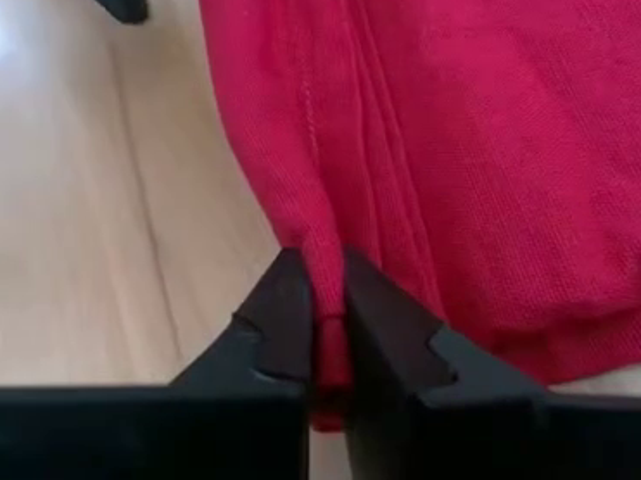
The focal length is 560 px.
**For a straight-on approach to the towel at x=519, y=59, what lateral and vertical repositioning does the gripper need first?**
Lining the jaws up with the towel at x=519, y=59 requires a translation of 1.6 inches to the right and 1.4 inches up.

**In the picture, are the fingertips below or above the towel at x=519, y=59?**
In the picture, the fingertips are below the towel at x=519, y=59.

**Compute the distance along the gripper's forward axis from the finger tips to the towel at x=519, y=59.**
Ignoring sideways offset, the towel at x=519, y=59 is ahead of the fingertips along the gripper's axis by 0.9 inches.

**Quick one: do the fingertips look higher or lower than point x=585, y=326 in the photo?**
The fingertips are higher in the photo.

